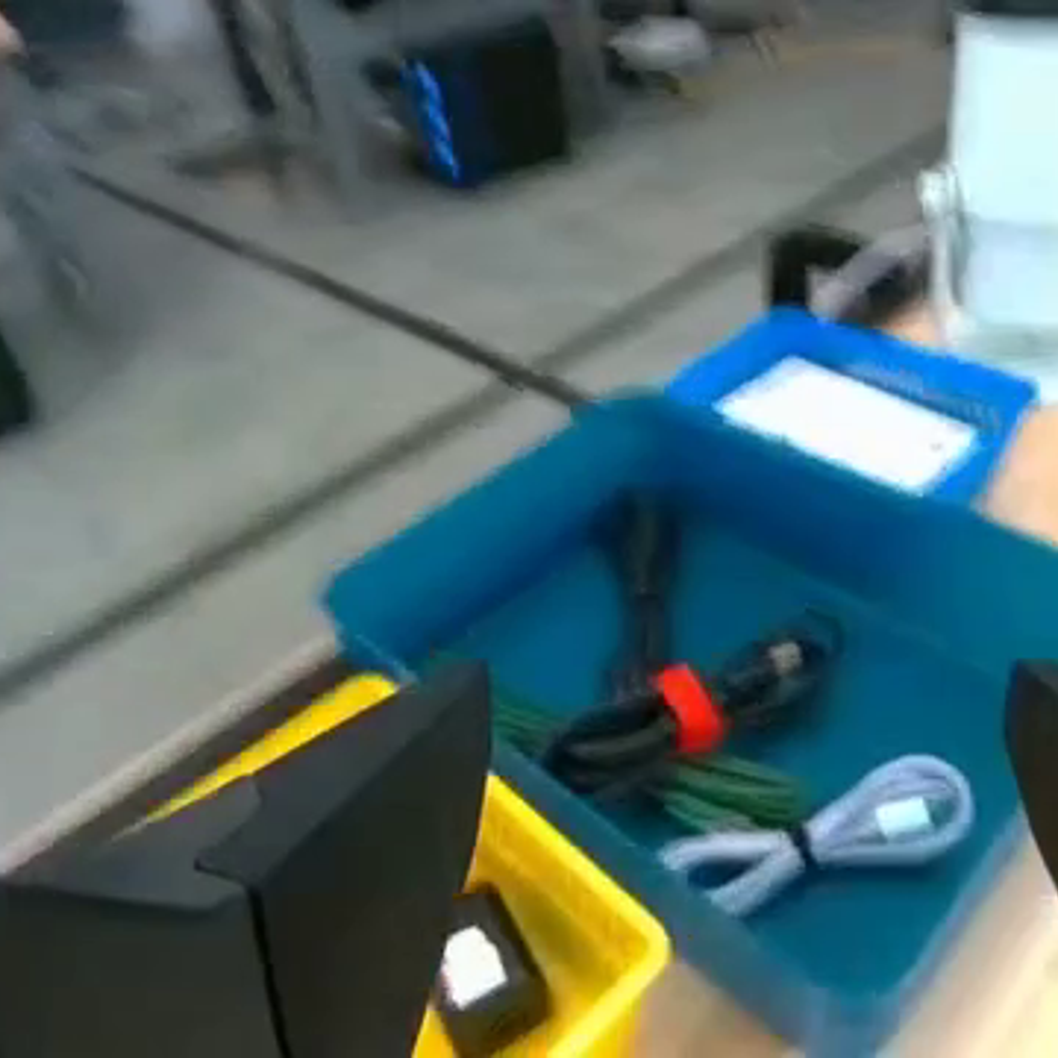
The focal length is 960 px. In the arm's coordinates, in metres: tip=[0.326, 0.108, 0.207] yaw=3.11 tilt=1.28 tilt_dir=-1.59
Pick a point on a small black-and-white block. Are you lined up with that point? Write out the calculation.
Small black-and-white block: pixel (474, 974)
Going straight down, the gripper lands: below the image
Error right in the image ≈ -0.074 m
Error up in the image ≈ 0.063 m
Image right, in the arm's axes = (cos(yaw), sin(yaw)) = (cos(3.11), sin(3.11)) = (-1.000, 0.032)
Image up, in the arm's axes = (-sin(yaw), cos(yaw)) = (-0.032, -1.000)
Move = error right × image right + error up × image up = -0.074 × (-1.000, 0.032) + 0.063 × (-0.032, -1.000) = (0.072, -0.065) m
Goal = tip + move = (0.326, 0.108) + (0.072, -0.065) = (0.398, 0.043) m
Length of the move = √(0.072² + (-0.065)²) = 0.097 m
Lined up (within 0.02 m)? 0.097 ≥ 0.02, so no
